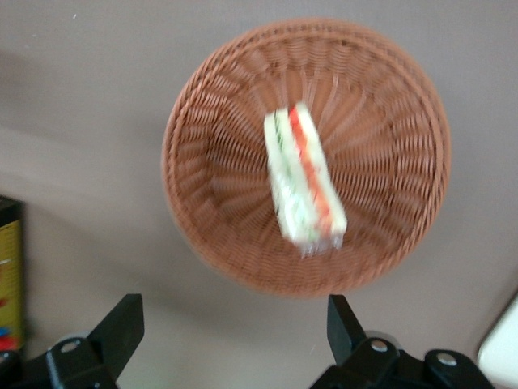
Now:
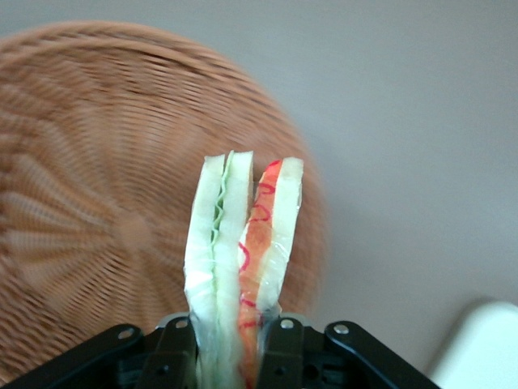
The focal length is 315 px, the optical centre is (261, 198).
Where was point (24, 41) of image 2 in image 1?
[237, 45]
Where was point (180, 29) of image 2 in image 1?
[328, 10]
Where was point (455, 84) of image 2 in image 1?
out of view
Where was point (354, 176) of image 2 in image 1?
[474, 111]
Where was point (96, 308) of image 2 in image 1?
[275, 231]
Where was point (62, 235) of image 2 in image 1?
[249, 180]
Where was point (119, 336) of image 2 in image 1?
on the gripper
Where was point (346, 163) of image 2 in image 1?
[468, 101]
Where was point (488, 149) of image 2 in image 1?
out of view
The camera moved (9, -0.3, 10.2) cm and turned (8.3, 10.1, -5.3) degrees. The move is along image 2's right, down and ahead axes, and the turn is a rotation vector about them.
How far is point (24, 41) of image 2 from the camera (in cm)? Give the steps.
Match in image 1: (237, 45)
Lens distortion: small
Corrected for the turn = (237, 45) rotated by (-8.3, -10.1, 5.3) degrees = (195, 91)
Parallax in x = 195 - 24 = 171 px
Pixels from centre = 195 - 261 = -66 px
Depth = (focal length × move right - pixels from centre × move ahead) / parallax = (315 × 9 - (-66) × 10.2) / 171 = (2835 - (-673.2)) / 171 = 3508.2 / 171 = 20.5 cm
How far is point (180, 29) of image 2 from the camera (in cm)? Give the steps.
Match in image 1: (328, 10)
Lens distortion: small
Corrected for the turn = (328, 10) rotated by (-8.3, -10.1, 5.3) degrees = (282, 75)
Parallax in x = 282 - 180 = 102 px
Pixels from centre = 282 - 261 = 21 px
Depth = (focal length × move right - pixels from centre × move ahead) / parallax = (315 × 9 - 21 × 10.2) / 102 = (2835 - 214.2) / 102 = 2620.8 / 102 = 25.7 cm
